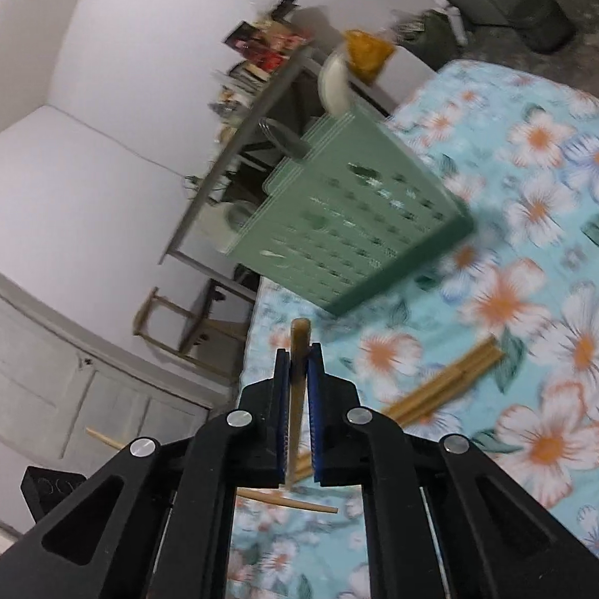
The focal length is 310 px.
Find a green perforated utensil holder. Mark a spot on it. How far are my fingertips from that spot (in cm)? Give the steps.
Where the fingertips would meet: pixel (297, 367), depth: about 12.9 cm
Green perforated utensil holder: pixel (351, 216), depth: about 23.2 cm
Forward = object depth - fingertip depth = 23.2 - 12.9 = 10.3 cm
Right of the fingertips: about 4.2 cm
Down from the fingertips: about -8.6 cm
Total distance = sqrt(forward^2 + right^2 + down^2) = sqrt(10.3^2 + 4.2^2 + (-8.6)^2) = 14.1 cm
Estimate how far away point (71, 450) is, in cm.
126.0
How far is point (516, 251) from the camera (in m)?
0.17
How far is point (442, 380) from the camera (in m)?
0.18
